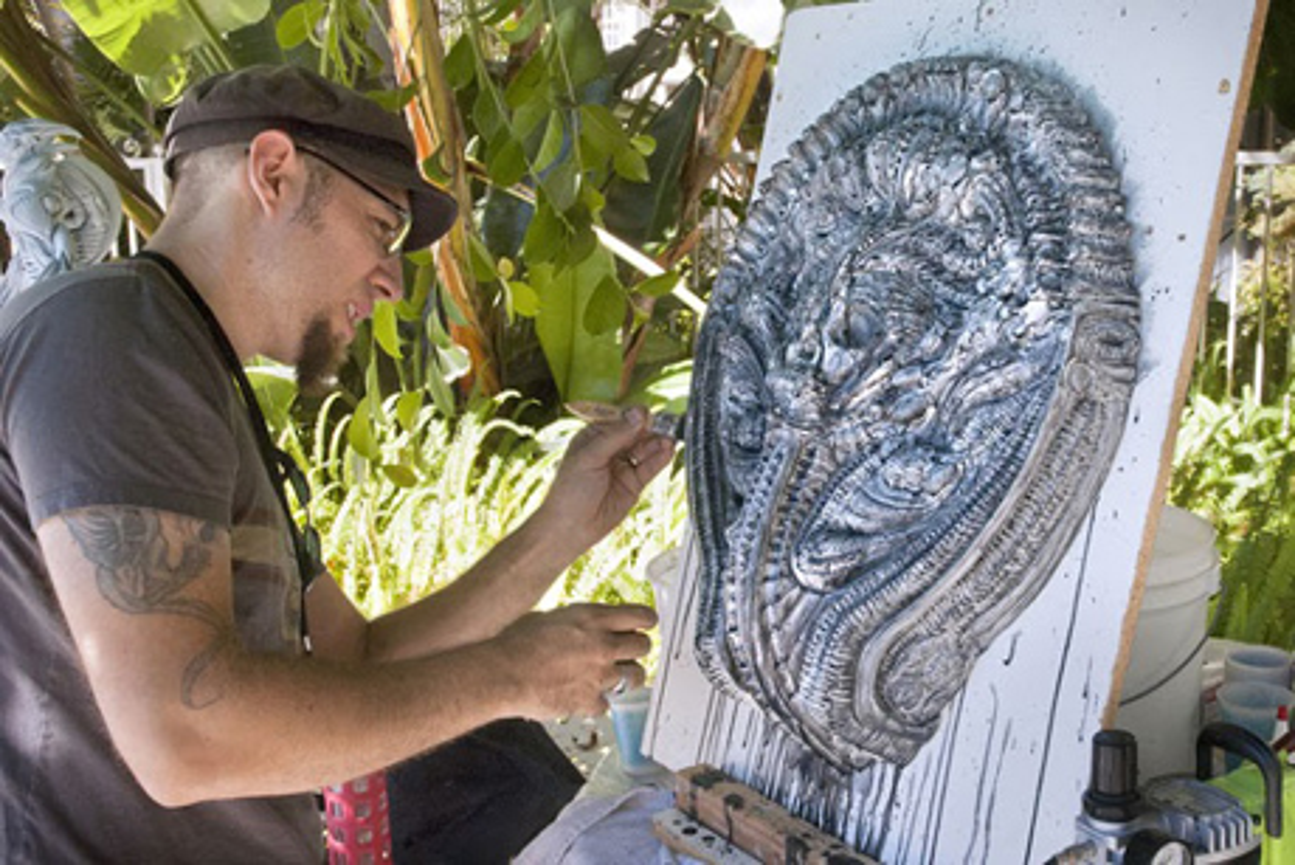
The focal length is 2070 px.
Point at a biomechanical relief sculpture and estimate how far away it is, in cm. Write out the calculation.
Location: (907, 395)
Edges: (812, 745), (1003, 63)
Apparent span = √((1003 − 812)² + (745 − 63)²) = 708 px
True span ≈ 61.9 cm
Distance from the camera = focal length × true span ÷ apparent span = 2070 × 61.9 ÷ 708 = 181.0 cm
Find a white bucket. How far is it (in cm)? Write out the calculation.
Location: (1169, 646)
Edges: (1155, 776), (1186, 511)
Apparent span = √((1186 − 1155)² + (776 − 511)²) = 267 px
True span ≈ 22.9 cm
Distance from the camera = focal length × true span ÷ apparent span = 2070 × 22.9 ÷ 267 = 177.5 cm
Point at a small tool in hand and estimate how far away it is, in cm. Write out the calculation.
Location: (615, 412)
Edges: (567, 407), (682, 426)
Apparent span = √((682 − 567)² + (426 − 407)²) = 117 px
True span ≈ 12.2 cm
Distance from the camera = focal length × true span ÷ apparent span = 2070 × 12.2 ÷ 117 = 215.8 cm
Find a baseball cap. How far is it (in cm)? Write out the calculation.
Location: (311, 128)
Edges: (190, 88), (457, 204)
Apparent span = √((457 − 190)² + (204 − 88)²) = 291 px
True span ≈ 28.2 cm
Distance from the camera = focal length × true span ÷ apparent span = 2070 × 28.2 ÷ 291 = 200.6 cm
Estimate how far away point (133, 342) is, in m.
1.84
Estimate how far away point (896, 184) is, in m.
1.87
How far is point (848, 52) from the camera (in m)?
2.01
